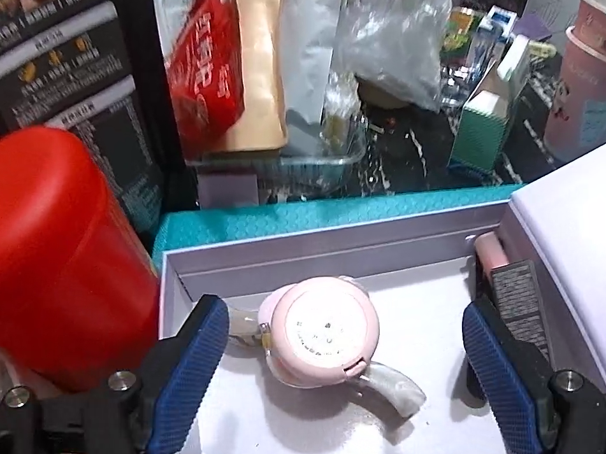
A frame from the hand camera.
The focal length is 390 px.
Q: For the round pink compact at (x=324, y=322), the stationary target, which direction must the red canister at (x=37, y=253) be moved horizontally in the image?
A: Right.
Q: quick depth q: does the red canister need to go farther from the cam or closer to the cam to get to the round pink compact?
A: Farther.
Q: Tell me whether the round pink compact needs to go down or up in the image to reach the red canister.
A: Up.
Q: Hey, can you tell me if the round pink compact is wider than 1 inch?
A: Yep.
